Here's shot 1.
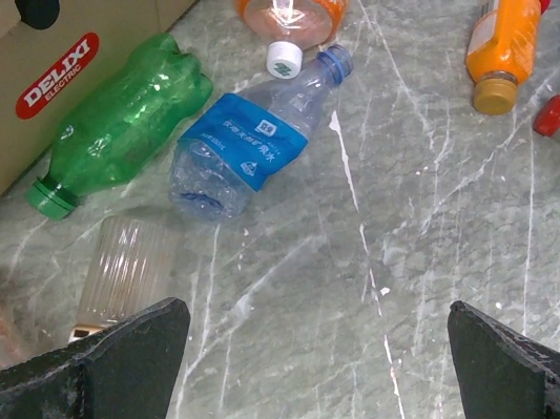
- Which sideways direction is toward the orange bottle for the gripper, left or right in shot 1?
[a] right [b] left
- a
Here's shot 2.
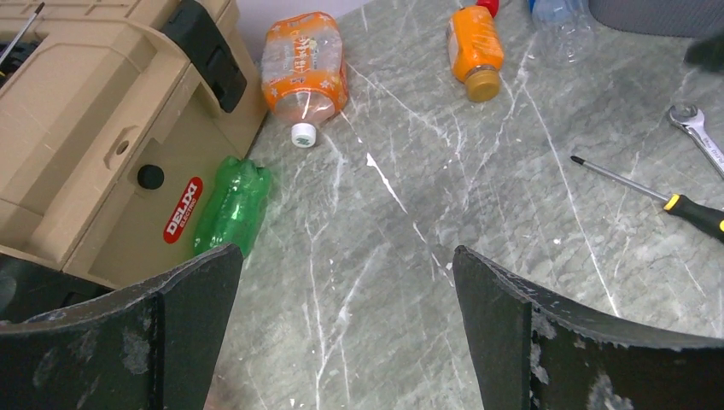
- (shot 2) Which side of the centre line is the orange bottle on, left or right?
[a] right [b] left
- a
